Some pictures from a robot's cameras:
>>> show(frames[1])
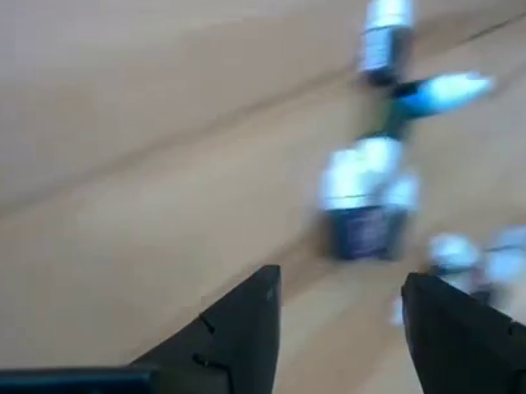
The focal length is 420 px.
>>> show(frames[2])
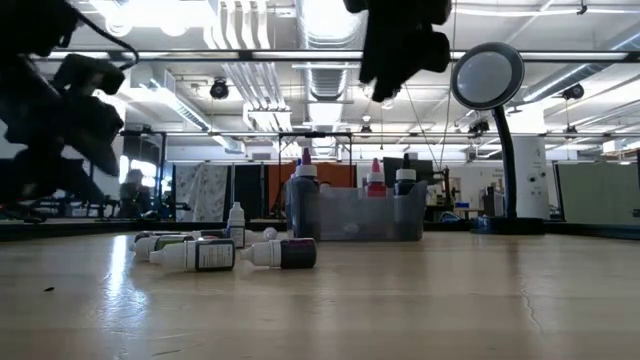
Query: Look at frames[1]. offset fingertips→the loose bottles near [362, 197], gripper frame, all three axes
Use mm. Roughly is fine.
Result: 12 to the right / 4 up / 61 forward
